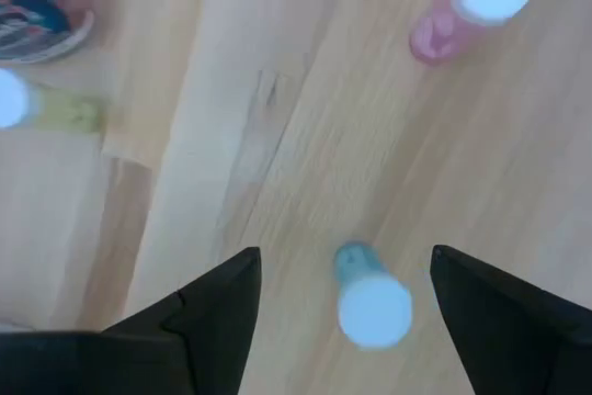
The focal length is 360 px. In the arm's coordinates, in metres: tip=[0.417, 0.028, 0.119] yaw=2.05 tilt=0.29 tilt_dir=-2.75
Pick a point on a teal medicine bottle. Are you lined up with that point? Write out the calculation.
Teal medicine bottle: at (371, 305)
Spot straight below the gripper: (330, 229)
Offset right in the image ≈ 0.010 m
Offset up in the image ≈ -0.019 m
Image right, in the arm's axes = (cos(yaw), sin(yaw)) = (cos(2.05), sin(2.05)) = (-0.461, 0.887)
Image up, in the arm's axes = (-sin(yaw), cos(yaw)) = (-0.887, -0.461)
Move = offset right × image right + offset up × image up = 0.010 × (-0.461, 0.887) + (-0.019) × (-0.887, -0.461) = (0.012, 0.018) m
Target = tip + move = (0.417, 0.028) + (0.012, 0.018) = (0.429, 0.046) m
Distance to move = √(0.012² + 0.018²) = 0.022 m
Lined up (within 0.02 m)? 0.022 ≥ 0.02, so no
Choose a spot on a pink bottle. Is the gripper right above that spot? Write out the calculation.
Pink bottle: at (442, 32)
Spot straight below the gripper: (330, 229)
Offset right in the image ≈ 0.052 m
Offset up in the image ≈ 0.095 m
Image right, in the arm's axes = (cos(yaw), sin(yaw)) = (cos(2.05), sin(2.05)) = (-0.461, 0.887)
Image up, in the arm's axes = (-sin(yaw), cos(yaw)) = (-0.887, -0.461)
Move = offset right × image right + offset up × image up = 0.052 × (-0.461, 0.887) + 0.095 × (-0.887, -0.461) = (-0.108, 0.002) m
Target = tip + move = (0.417, 0.028) + (-0.108, 0.002) = (0.309, 0.030) m
Distance to move = √((-0.108)² + 0.002²) = 0.108 m
Lined up (within 0.02 m)? 0.108 ≥ 0.02, so no
